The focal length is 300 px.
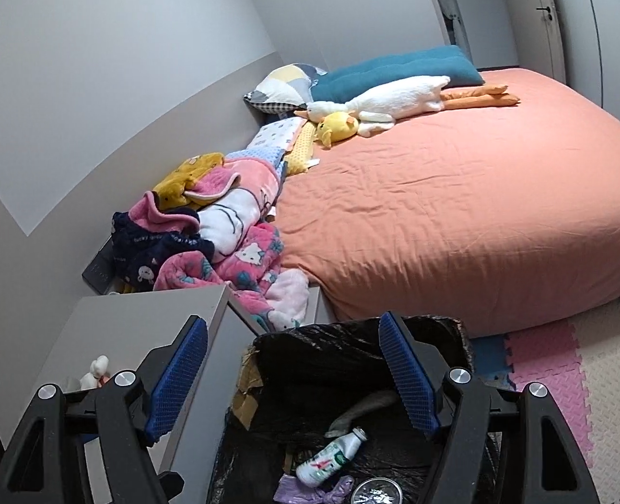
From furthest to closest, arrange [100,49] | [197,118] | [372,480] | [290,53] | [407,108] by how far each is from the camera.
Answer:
[290,53]
[407,108]
[197,118]
[100,49]
[372,480]

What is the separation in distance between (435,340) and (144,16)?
1479 millimetres

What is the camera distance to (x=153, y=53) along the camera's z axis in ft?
2.86

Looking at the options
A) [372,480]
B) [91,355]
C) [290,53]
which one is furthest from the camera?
[290,53]

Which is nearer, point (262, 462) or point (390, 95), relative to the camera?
point (262, 462)

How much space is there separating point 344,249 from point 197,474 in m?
0.65

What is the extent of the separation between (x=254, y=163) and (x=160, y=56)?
0.66 metres

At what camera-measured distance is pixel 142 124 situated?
83.1 centimetres

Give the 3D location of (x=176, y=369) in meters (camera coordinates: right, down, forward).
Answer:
(-0.043, 0.039, 0.084)

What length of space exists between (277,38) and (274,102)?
48.09 inches

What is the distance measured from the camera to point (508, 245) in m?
0.63

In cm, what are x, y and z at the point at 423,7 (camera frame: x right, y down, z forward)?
(103.9, -212.3, 176.8)

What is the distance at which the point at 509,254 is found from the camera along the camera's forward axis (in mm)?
628

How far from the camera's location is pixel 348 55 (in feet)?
7.23

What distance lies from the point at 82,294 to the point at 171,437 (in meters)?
0.55

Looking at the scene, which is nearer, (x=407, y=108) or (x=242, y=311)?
(x=242, y=311)

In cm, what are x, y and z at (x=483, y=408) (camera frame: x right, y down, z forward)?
(4.8, 4.3, 6.2)

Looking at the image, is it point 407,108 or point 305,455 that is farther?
point 407,108

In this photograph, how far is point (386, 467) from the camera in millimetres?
385

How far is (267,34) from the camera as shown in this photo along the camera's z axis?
6.941 feet

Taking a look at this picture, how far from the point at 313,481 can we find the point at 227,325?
1.017ft

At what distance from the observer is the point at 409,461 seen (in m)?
0.38

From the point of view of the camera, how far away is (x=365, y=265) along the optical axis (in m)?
0.76
